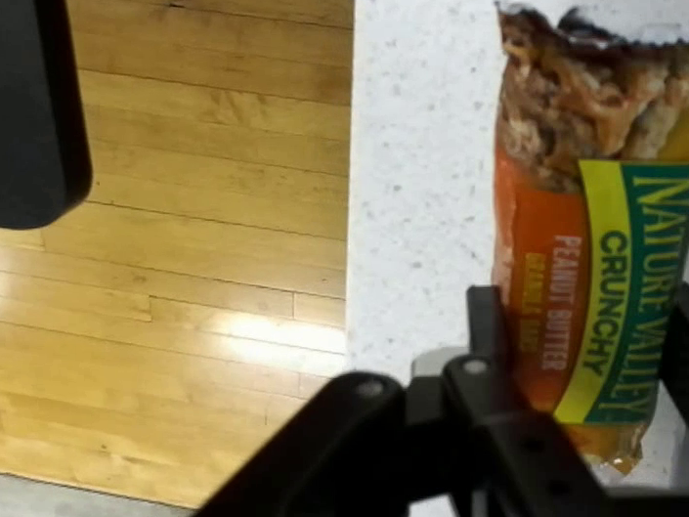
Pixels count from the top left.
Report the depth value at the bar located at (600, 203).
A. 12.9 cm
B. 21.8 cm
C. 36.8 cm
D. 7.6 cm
A.
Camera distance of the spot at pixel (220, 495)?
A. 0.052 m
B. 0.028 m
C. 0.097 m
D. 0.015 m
C.
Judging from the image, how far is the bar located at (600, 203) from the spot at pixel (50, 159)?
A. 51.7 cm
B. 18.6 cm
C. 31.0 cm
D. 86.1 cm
B.
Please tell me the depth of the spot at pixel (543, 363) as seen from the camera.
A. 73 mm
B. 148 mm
B.
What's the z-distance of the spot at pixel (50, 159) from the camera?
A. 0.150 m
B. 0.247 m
B.
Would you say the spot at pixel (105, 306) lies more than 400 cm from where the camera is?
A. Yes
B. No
B.
